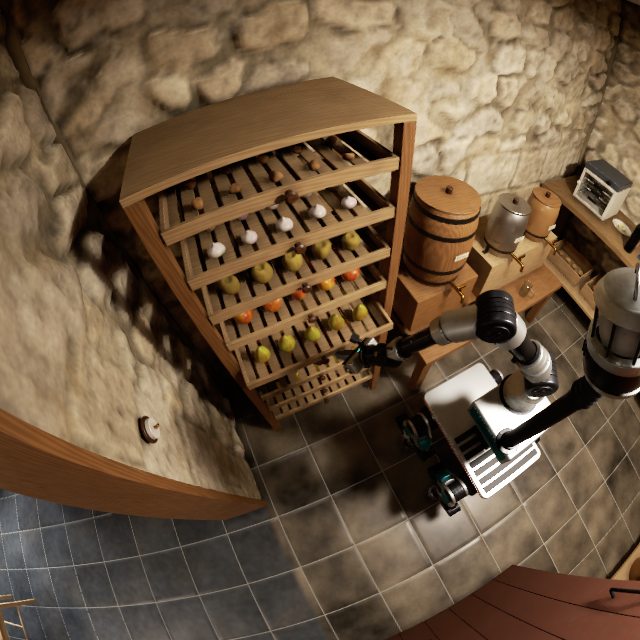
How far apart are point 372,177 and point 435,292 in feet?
2.009

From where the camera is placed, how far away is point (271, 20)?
65.3 cm

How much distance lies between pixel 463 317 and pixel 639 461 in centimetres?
241.8

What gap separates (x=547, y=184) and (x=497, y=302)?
1946 mm

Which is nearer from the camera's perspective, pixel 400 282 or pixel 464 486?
pixel 464 486

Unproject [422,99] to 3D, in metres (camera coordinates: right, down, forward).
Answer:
(0.422, -0.908, 1.060)

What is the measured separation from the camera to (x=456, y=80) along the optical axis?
1.040 m

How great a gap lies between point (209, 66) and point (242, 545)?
7.188 feet

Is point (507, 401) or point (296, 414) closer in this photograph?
point (507, 401)

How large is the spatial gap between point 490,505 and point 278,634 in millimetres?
1423

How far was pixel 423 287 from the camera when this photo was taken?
1489 mm

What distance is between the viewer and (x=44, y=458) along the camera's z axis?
1.142ft

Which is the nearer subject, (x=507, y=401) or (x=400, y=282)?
(x=507, y=401)

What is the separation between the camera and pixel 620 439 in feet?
4.926

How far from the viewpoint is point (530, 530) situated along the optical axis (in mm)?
1334

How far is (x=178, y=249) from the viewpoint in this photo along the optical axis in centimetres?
117.0

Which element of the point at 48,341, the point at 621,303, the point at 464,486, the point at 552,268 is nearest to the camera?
the point at 621,303

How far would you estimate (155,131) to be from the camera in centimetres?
72.5

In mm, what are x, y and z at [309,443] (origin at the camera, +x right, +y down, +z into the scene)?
(-62, 733, 1812)

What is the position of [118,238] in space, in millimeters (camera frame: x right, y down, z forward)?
(-752, -304, 1011)

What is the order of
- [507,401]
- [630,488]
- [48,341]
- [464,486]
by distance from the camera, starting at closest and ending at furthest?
[48,341]
[507,401]
[464,486]
[630,488]

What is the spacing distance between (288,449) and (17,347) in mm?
1632

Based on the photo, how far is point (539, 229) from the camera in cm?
150.7
